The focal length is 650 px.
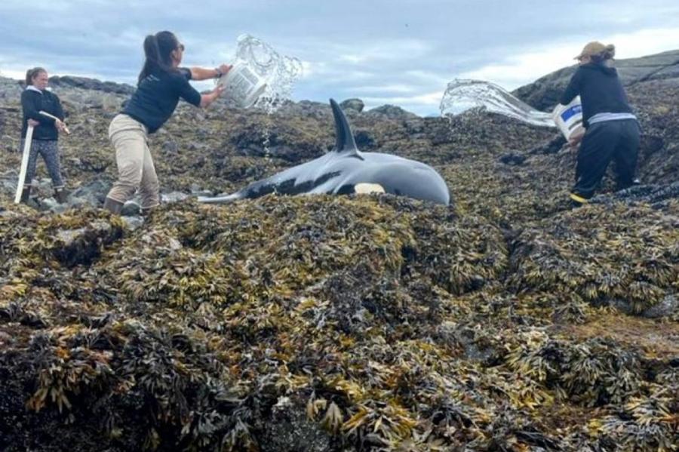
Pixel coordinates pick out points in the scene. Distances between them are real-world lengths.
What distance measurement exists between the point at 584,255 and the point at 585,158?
3.76 metres

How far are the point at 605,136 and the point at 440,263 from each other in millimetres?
4458

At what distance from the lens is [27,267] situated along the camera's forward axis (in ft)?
14.9

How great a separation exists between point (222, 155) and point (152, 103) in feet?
24.3

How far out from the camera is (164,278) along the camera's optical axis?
4418 mm

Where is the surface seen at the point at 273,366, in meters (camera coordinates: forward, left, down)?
(3.32, 0.34, 0.72)

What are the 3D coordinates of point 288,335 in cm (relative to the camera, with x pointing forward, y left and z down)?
(388, 31, 66)

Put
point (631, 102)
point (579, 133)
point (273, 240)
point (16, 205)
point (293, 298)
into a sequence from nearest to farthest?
point (293, 298) < point (273, 240) < point (16, 205) < point (579, 133) < point (631, 102)

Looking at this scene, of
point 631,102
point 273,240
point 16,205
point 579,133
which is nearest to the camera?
point 273,240

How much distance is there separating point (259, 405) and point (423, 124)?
15519mm

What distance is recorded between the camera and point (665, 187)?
830cm

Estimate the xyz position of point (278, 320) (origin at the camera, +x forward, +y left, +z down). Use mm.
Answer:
(4043, 384, 589)

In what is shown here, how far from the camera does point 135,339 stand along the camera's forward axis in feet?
10.2

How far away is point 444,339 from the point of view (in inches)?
159

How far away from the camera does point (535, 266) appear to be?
18.2ft

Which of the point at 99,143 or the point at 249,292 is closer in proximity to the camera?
the point at 249,292

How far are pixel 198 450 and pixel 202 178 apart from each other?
1058 cm

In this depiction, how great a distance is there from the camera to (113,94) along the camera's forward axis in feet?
100

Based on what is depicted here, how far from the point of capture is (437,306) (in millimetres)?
4719

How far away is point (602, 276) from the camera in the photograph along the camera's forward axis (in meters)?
5.27

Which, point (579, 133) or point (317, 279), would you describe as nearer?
point (317, 279)

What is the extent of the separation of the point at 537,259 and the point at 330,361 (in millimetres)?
2955
